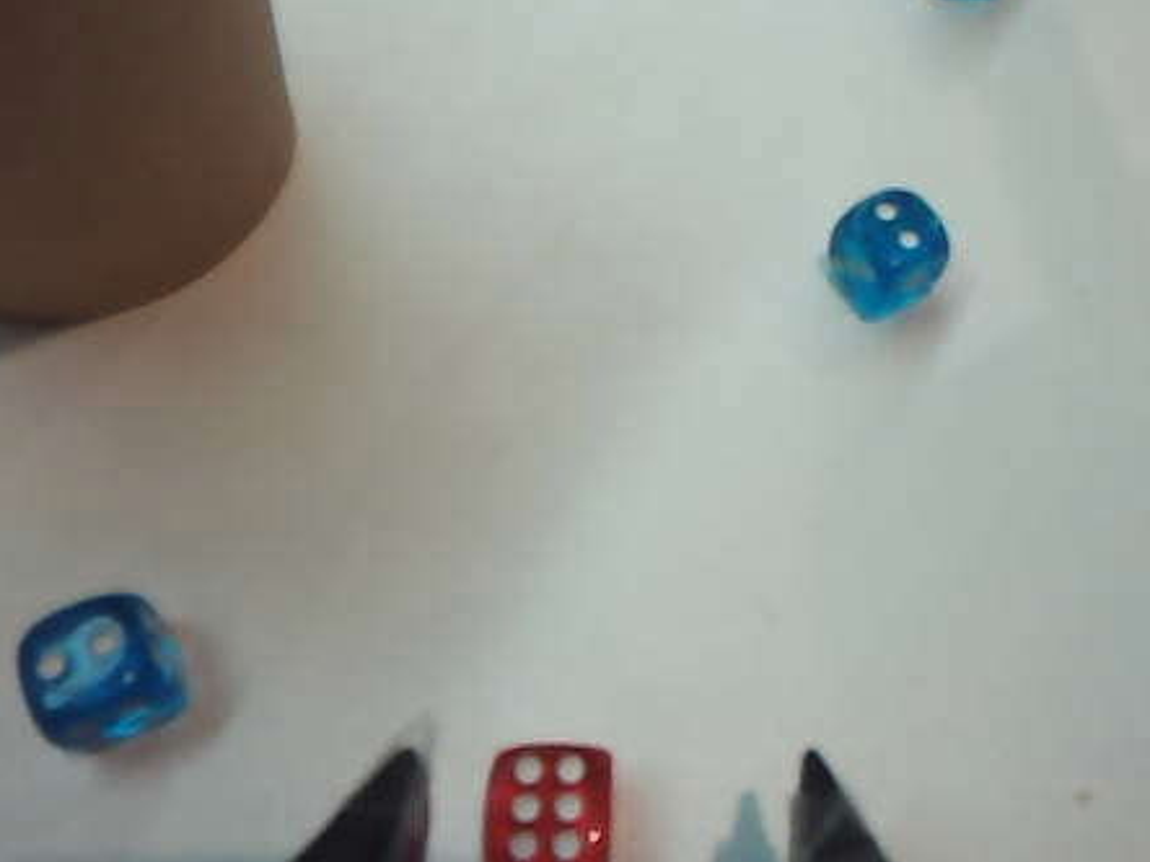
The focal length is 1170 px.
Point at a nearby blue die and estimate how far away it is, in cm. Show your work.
Pixel: (107, 669)
Endpoints: (76, 604), (128, 742)
Span in the image = √((128 - 76)² + (742 - 604)²) = 147 px
Real span ≈ 1.5 cm
Distance = focal length · real span / span in the image = 1170 · 1.5 / 147 = 11.9 cm
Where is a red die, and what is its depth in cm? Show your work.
Pixel: (550, 819)
Endpoints: (483, 827), (612, 827)
Span in the image = 612 - 483 = 129 px
Real span ≈ 1.2 cm
Distance = focal length · real span / span in the image = 1170 · 1.2 / 129 = 10.9 cm
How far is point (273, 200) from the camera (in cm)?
15.5
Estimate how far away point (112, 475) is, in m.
0.14
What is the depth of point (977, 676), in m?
0.13
